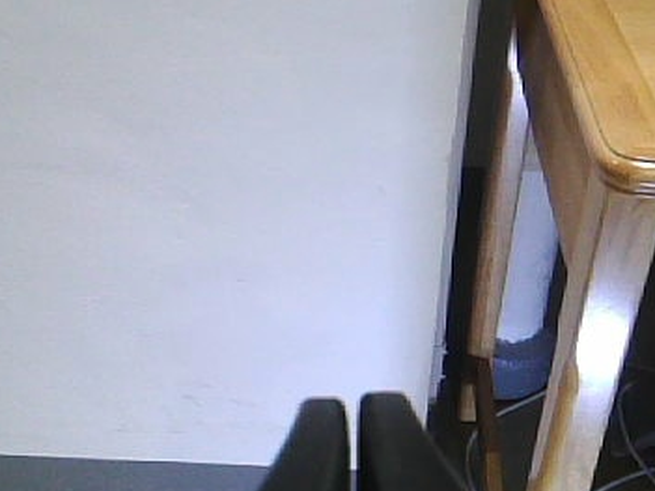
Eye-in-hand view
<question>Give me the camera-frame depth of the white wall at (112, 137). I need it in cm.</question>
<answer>Depth: 87.2 cm.</answer>
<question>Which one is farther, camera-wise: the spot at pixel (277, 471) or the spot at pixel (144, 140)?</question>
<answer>My answer is the spot at pixel (144, 140).</answer>
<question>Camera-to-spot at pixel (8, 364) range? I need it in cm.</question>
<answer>The camera is 105.8 cm from the spot at pixel (8, 364).</answer>
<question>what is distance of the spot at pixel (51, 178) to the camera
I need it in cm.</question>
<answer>The spot at pixel (51, 178) sits about 90.2 cm away.</answer>
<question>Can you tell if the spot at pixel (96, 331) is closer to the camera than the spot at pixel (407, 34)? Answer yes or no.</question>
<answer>no</answer>
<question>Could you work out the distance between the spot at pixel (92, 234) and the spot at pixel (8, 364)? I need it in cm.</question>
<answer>I get 22.3 cm.</answer>
